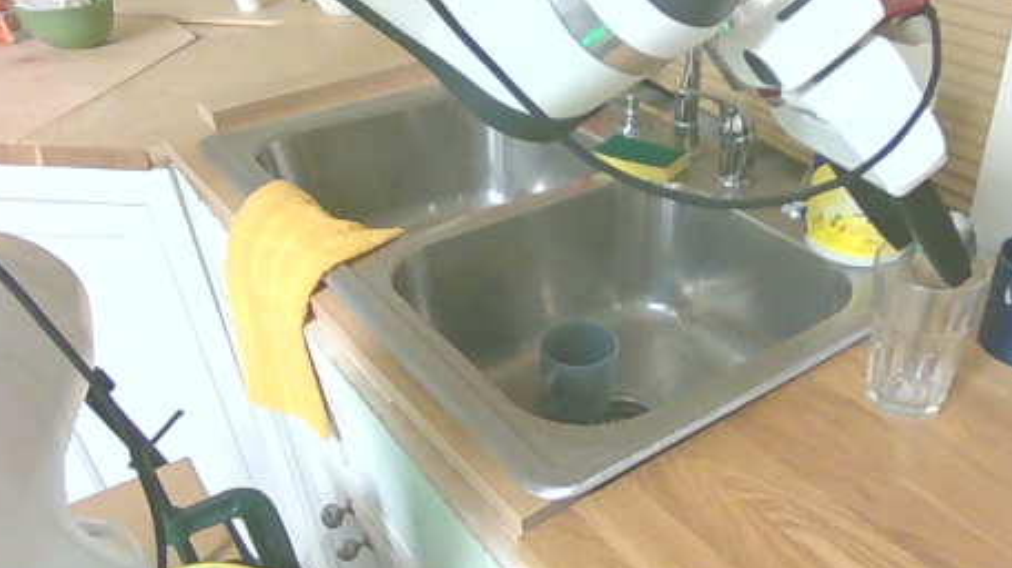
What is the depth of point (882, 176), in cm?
45.7
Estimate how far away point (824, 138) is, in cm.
52.6
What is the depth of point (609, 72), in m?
0.426
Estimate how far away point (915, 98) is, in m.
0.441
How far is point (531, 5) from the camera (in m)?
0.411
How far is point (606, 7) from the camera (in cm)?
39.3
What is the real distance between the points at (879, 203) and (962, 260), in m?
0.092
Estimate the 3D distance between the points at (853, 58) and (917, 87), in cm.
3.5
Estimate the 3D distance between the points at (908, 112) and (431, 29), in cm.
24.2
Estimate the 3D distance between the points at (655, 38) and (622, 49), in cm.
1.7
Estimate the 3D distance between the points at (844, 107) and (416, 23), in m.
0.216
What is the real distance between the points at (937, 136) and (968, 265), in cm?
11.8
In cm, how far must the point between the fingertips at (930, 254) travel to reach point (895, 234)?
4.1
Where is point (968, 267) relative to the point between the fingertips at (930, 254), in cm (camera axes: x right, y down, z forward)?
0.8, 1.3, -4.5
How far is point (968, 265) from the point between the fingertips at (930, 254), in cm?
4.8
